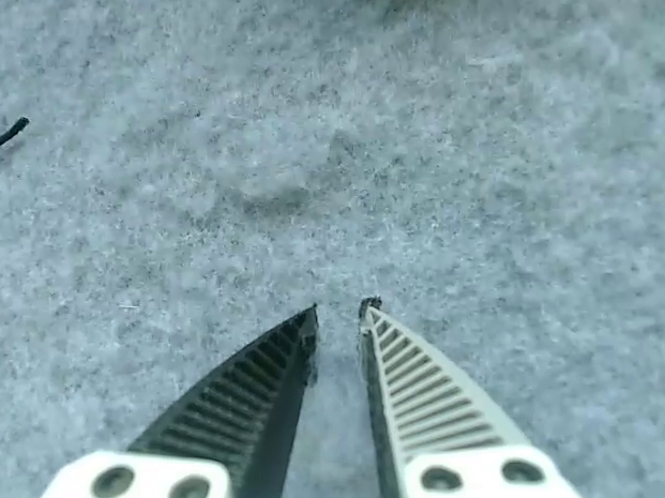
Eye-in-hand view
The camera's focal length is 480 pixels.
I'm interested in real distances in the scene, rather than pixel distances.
Based on this photo, what's the distance between point 74,56 and point 99,106? about 0.8 in
Estimate the distance from the camera to point 541,24. about 5.0 in
hey which is further back, point 298,375 or point 99,106 point 99,106
If you measured from the camera, would point 74,56 or point 576,453 be closer? point 576,453
How far does point 334,484 lie from the point of view of this shot? about 5.4 in
what depth is point 362,169 at about 5.5 in
Not the pixel distance, the real one: how far is point 334,484 from point 362,169? about 3.5 in
